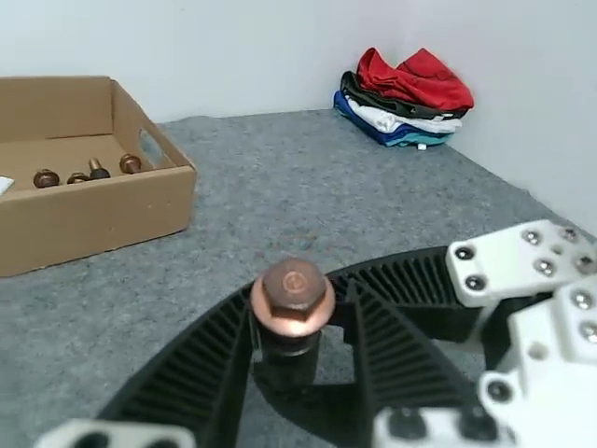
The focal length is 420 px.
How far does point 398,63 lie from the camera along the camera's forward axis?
0.768 m

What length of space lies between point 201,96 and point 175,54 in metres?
0.067

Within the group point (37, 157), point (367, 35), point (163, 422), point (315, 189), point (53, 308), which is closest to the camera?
point (163, 422)

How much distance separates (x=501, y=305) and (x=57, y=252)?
305 mm

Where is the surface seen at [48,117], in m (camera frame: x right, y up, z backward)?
(-0.252, 0.108, -0.428)

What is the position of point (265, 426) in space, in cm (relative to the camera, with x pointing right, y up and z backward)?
(-2.0, -12.8, -26.8)

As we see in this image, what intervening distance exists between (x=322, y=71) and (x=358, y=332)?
62.5cm

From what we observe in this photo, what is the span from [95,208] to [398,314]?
0.274m

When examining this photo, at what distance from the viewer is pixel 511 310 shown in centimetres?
12.6

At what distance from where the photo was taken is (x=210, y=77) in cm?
55.0

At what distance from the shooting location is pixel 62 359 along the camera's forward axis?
0.267 m

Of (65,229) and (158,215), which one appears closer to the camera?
(65,229)

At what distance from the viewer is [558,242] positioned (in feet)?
0.425

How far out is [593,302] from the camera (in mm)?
111

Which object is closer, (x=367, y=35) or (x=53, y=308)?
(x=53, y=308)

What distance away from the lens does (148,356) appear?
11.15 inches

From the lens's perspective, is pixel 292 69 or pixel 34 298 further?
pixel 292 69

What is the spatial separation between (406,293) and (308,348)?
37mm

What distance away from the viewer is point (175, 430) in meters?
0.074

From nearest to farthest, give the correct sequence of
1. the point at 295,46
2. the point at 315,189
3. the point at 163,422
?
the point at 163,422 < the point at 315,189 < the point at 295,46

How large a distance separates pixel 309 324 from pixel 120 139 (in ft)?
1.381

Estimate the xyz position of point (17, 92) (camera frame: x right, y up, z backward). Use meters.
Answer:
(-0.264, 0.124, -0.398)

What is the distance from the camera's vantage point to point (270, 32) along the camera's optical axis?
56.4cm
